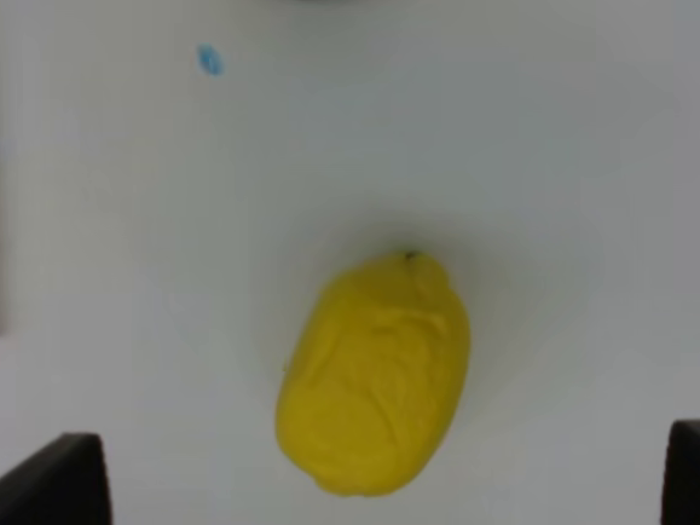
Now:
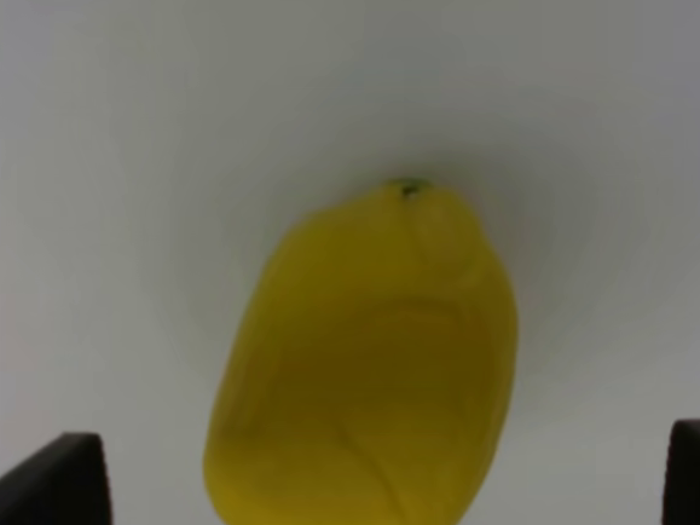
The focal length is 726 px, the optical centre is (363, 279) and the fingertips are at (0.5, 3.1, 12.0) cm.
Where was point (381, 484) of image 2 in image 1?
[385, 423]
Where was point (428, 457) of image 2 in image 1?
[414, 407]
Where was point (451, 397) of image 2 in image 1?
[429, 371]
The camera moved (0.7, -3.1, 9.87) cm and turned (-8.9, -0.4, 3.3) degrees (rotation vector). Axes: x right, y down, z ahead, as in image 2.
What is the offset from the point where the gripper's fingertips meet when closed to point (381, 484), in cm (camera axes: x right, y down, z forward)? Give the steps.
In image 1: (385, 423)
Lens distortion: small
Without the rotation = (385, 423) rotated by (8.9, 0.4, -3.3) degrees = (395, 307)
Disparity in y = 307 - 484 = -177 px
Pixels from centre = 307 - 279 = 28 px
Depth = (focal length · move down - pixels from centre · move ahead) / disparity = (726 · (-3.1) - 28 · 9.87) / (-177) = (-2250.6 - 276.36) / (-177) = -2526.96 / (-177) = 14.3 cm
Right of the camera = (x - centre x) · depth / focal length = (381 - 363) · 14.3 / 726 = 0.4 cm
Down from the camera = (y - centre y) · depth / focal length = (484 - 279) · 14.3 / 726 = 4.0 cm
From the fingertips = (right, down, depth) - fingertips = (0.4, 4.0, 14.3) - (0.5, 3.1, 12.0) = (-0.1, 0.9, 2.3) cm
Between the fingers? no
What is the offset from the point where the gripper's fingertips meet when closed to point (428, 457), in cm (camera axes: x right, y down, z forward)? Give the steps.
In image 1: (414, 407)
Lens distortion: small
Without the rotation = (414, 407) rotated by (8.9, 0.4, -3.3) degrees = (422, 290)
Disparity in y = 290 - 457 = -167 px
Pixels from centre = 290 - 279 = 11 px
Depth = (focal length · move down - pixels from centre · move ahead) / disparity = (726 · (-3.1) - 11 · 9.87) / (-167) = (-2250.6 - 108.57) / (-167) = -2359.17 / (-167) = 14.1 cm
Right of the camera = (x - centre x) · depth / focal length = (428 - 363) · 14.1 / 726 = 1.3 cm
Down from the camera = (y - centre y) · depth / focal length = (457 - 279) · 14.1 / 726 = 3.5 cm
From the fingertips = (right, down, depth) - fingertips = (1.3, 3.5, 14.1) - (0.5, 3.1, 12.0) = (0.8, 0.4, 2.1) cm
Between the fingers? no
